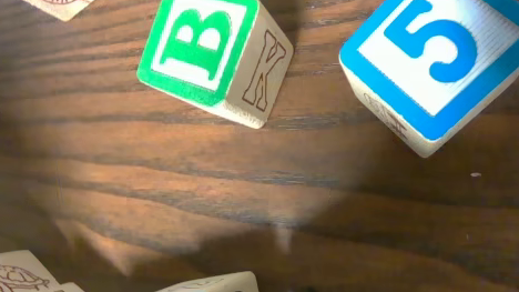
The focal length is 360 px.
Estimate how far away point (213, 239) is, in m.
0.126
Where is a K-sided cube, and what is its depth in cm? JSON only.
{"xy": [217, 53], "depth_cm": 9.2}
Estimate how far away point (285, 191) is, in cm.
11.6
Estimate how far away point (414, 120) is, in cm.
7.5
